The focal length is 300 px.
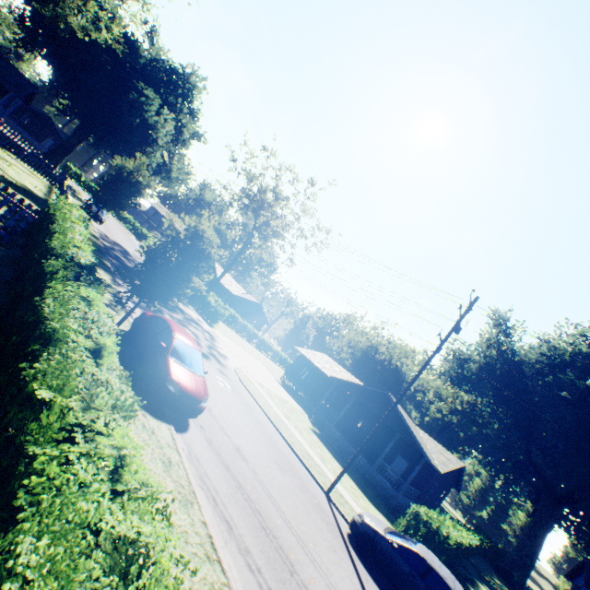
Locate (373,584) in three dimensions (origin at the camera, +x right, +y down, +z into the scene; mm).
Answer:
(2497, 9154, 9344)

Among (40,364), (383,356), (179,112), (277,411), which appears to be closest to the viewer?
(40,364)

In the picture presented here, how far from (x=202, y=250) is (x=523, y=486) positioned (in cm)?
6753

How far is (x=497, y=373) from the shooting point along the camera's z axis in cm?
4447

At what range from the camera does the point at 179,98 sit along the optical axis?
1940 inches

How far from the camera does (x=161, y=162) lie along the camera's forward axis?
50.6 m

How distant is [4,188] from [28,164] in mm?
26503

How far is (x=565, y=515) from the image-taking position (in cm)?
4416

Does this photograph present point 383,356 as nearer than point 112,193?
No

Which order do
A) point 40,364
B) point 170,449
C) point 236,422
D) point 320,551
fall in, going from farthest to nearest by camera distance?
point 236,422 > point 320,551 > point 170,449 > point 40,364

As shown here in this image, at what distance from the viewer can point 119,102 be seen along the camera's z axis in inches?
1620

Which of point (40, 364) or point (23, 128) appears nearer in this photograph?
point (40, 364)

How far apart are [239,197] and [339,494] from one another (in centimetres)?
4246

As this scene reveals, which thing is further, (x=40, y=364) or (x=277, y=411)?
(x=277, y=411)

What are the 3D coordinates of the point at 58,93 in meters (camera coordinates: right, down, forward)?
(-31.06, -26.46, 38.75)

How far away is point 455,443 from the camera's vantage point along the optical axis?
64.8 metres

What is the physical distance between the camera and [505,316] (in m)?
48.5

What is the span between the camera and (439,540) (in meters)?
15.7

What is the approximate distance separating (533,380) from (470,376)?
8.24 metres

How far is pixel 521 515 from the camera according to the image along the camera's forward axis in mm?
72438

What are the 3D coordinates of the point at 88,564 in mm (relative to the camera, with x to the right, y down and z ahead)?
(-1440, 1876, 2053)

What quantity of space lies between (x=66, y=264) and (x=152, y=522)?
6301 millimetres

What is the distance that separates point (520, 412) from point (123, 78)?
69.7 m
